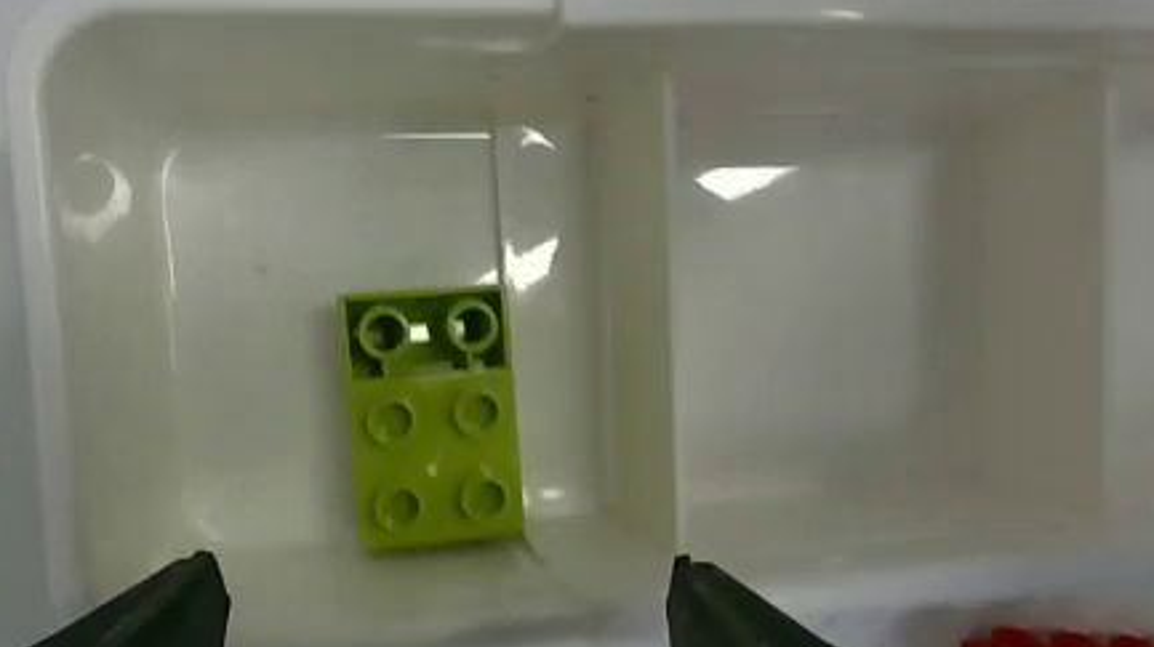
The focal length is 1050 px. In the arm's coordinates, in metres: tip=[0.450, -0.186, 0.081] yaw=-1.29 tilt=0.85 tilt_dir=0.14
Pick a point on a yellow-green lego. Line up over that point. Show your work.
Yellow-green lego: pixel (438, 419)
Spot straight below the gripper: (413, 547)
Error right in the picture ≈ 0.005 m
Error up in the picture ≈ 0.024 m
Picture right, in the arm's axes = (cos(yaw), sin(yaw)) = (cos(-1.29), sin(-1.29)) = (0.277, -0.961)
Picture up, in the arm's axes = (-sin(yaw), cos(yaw)) = (0.961, 0.277)
Move = error right × picture right + error up × picture up = 0.005 × (0.277, -0.961) + 0.024 × (0.961, 0.277) = (0.024, 0.002) m
Target = tip + move = (0.450, -0.186) + (0.024, 0.002) = (0.474, -0.184) m
Distance to move = √(0.024² + 0.002²) = 0.024 m
Lined up already (within 0.02 m)? 0.024 ≥ 0.02, so no
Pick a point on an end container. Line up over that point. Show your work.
End container: pixel (134, 403)
Spot straight below the gripper: (413, 547)
Error right in the picture ≈ -0.050 m
Error up in the picture ≈ 0.027 m
Picture right, in the arm's axes = (cos(yaw), sin(yaw)) = (cos(-1.29), sin(-1.29)) = (0.277, -0.961)
Picture up, in the arm's axes = (-sin(yaw), cos(yaw)) = (0.961, 0.277)
Move = error right × picture right + error up × picture up = -0.050 × (0.277, -0.961) + 0.027 × (0.961, 0.277) = (0.012, 0.056) m
Target = tip + move = (0.450, -0.186) + (0.012, 0.056) = (0.462, -0.130) m
Distance to move = √(0.012² + 0.056²) = 0.057 m
Lined up already (within 0.02 m)? 0.057 ≥ 0.02, so no
